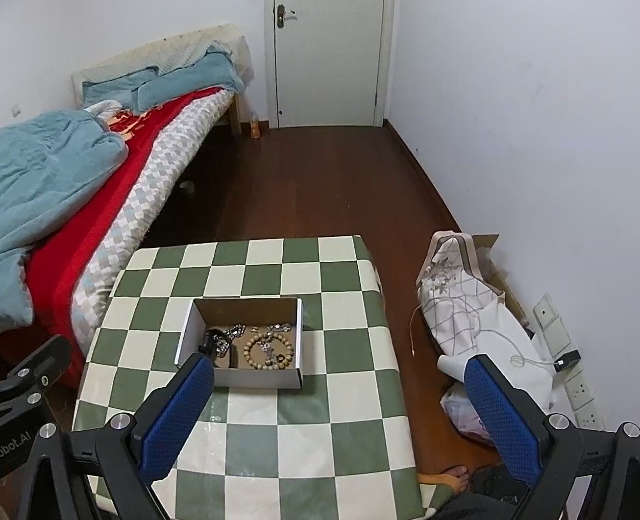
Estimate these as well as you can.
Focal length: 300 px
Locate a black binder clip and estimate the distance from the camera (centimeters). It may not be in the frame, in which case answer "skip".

skip

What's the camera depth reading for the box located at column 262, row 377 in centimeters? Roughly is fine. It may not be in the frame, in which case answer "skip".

39

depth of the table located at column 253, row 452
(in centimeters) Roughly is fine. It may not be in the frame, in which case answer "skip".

35

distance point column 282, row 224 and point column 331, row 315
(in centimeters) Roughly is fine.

95

